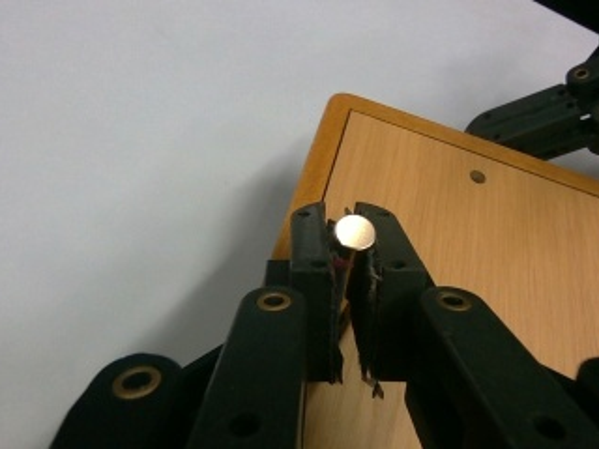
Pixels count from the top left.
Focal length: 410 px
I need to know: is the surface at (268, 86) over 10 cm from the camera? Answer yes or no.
Yes
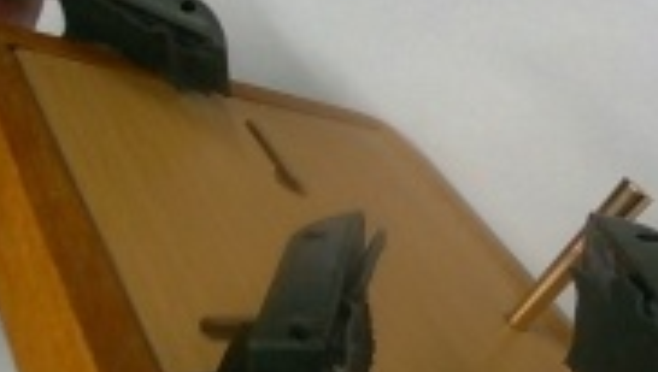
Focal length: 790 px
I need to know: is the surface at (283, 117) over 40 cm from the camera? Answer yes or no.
No
